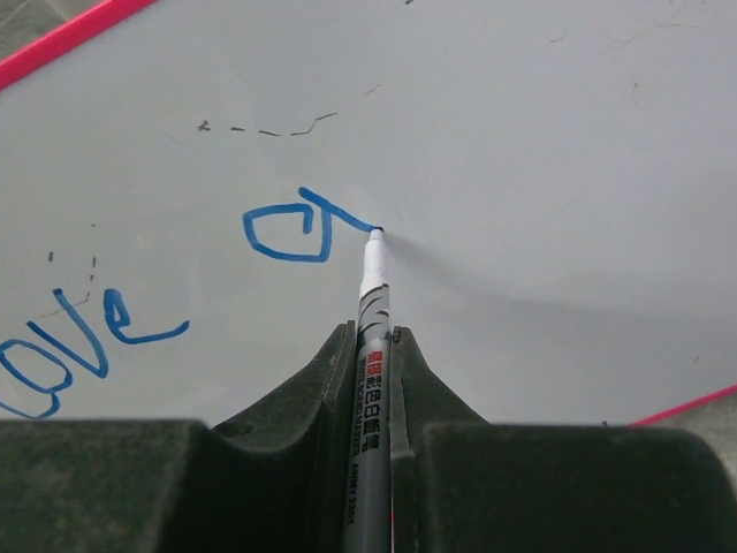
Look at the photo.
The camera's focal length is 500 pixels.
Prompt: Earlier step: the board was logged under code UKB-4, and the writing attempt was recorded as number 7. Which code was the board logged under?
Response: The board was logged under code UKB-4.

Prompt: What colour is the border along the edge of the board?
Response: Pinkish red

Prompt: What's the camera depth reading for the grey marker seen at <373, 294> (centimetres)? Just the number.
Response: 15.3

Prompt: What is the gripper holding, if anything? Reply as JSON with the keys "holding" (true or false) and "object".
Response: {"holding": true, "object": "marker pen"}

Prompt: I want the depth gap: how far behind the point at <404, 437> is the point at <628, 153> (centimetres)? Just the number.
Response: 10.3

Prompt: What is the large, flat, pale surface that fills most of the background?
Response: It is a whiteboard.

